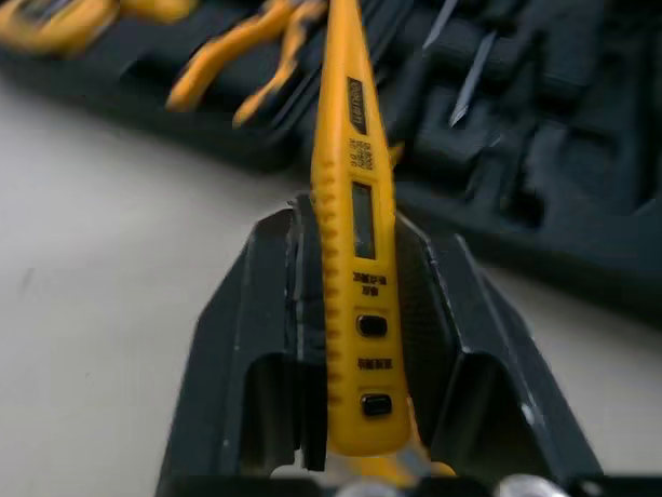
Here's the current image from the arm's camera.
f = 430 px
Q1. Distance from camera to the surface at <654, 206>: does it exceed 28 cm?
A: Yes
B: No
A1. B

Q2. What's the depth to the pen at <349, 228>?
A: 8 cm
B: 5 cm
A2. A

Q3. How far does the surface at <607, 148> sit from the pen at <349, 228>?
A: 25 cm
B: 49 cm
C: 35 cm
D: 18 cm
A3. D

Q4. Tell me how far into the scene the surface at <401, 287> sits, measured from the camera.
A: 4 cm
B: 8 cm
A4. B

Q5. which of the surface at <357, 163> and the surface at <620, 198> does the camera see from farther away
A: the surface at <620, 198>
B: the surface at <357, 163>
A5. A

